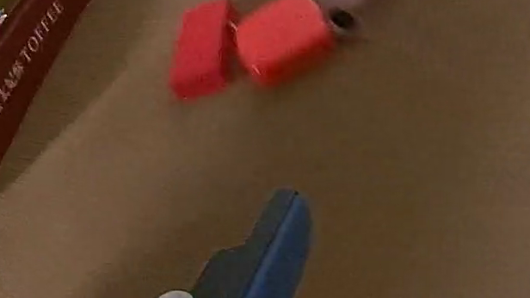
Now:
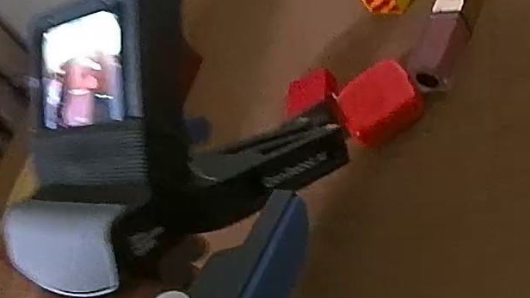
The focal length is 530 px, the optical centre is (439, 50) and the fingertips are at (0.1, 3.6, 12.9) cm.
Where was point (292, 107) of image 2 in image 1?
[185, 38]
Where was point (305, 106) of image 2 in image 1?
[199, 37]
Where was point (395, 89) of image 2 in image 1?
[304, 26]
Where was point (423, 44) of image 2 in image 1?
out of view
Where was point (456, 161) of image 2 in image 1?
[367, 111]
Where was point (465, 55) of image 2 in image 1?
[389, 0]
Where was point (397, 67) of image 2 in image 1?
[310, 1]
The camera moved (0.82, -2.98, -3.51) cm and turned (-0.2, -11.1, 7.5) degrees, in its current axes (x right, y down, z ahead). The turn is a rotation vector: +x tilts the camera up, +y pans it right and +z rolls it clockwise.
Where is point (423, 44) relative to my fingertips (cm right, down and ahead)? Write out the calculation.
In image 1: out of view, so can't triangulate
Depth by eye: about 30.6 cm
Right of the camera = (x - centre x) * depth / focal length = (423 - 439) * 30.6 / 530 = -0.9 cm
Down from the camera = (y - centre y) * depth / focal length = (44 - 50) * 30.6 / 530 = -0.3 cm
Offset = (right, down, depth) - fingertips = (-0.9, -0.3, 30.6) - (0.1, 3.6, 12.9) = (-1.0, -3.9, 17.7) cm
Between the fingers? no
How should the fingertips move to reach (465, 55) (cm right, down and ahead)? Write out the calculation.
In image 1: (389, 0)
Lens distortion: small
Without the rotation = (389, 0) rotated by (0.2, 11.1, -7.5) degrees = (485, -2)
Shift in y = -2 - 55 = -57 px
Pixels from centre = -2 - 50 = -52 px
Depth = (focal length * move down - pixels from centre * move ahead) / shift = (530 * (-2.98) - (-52) * (-3.51)) / (-57) = (-1579.4 - 182.52) / (-57) = -1761.92 / (-57) = 30.9 cm
Right of the camera = (x - centre x) * depth / focal length = (465 - 439) * 30.9 / 530 = 1.5 cm
Down from the camera = (y - centre y) * depth / focal length = (55 - 50) * 30.9 / 530 = 0.3 cm
Offset = (right, down, depth) - fingertips = (1.5, 0.3, 30.9) - (0.1, 3.6, 12.9) = (1.4, -3.3, 18.0) cm
Between the fingers? no
